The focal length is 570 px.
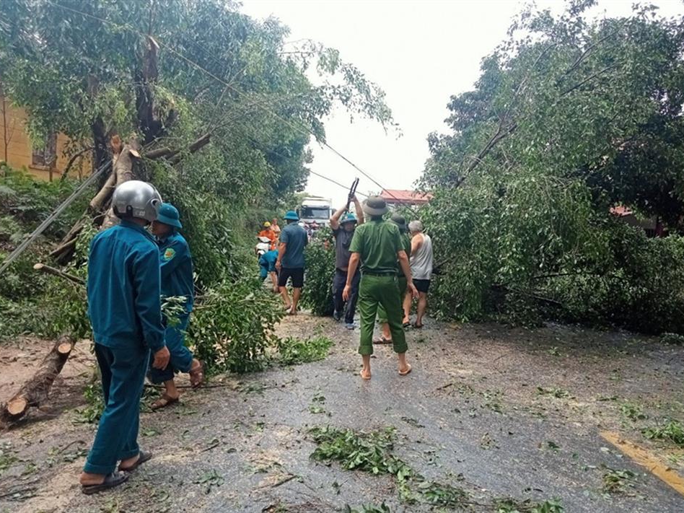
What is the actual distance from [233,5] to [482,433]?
8.39 metres

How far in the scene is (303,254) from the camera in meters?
9.25

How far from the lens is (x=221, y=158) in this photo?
9.02 meters

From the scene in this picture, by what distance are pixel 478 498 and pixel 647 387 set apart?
3.64m

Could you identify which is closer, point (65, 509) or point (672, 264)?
point (65, 509)

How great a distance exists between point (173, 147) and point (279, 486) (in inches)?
247

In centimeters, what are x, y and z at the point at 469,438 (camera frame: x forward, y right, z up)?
(411, 92, -132)

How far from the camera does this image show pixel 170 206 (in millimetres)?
4513

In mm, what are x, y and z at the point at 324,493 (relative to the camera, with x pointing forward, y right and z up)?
(3095, -97, -1296)

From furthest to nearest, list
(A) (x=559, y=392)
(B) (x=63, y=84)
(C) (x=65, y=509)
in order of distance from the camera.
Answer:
(B) (x=63, y=84) > (A) (x=559, y=392) > (C) (x=65, y=509)

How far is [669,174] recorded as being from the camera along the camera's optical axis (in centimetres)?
936

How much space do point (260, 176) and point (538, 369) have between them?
581cm

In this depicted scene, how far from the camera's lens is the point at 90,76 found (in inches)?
299

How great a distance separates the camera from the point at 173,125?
8557mm

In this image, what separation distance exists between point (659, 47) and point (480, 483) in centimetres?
810

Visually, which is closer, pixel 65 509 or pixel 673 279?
pixel 65 509

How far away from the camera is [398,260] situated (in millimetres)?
5640

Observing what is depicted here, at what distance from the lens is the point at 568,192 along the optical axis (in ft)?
25.5

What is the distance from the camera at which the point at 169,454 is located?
147 inches

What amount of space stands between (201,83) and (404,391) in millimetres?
6606

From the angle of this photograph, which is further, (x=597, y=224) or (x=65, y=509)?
(x=597, y=224)

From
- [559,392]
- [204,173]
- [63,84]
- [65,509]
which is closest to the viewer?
[65,509]

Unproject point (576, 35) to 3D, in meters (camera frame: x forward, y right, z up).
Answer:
(9.64, 4.00, 3.76)
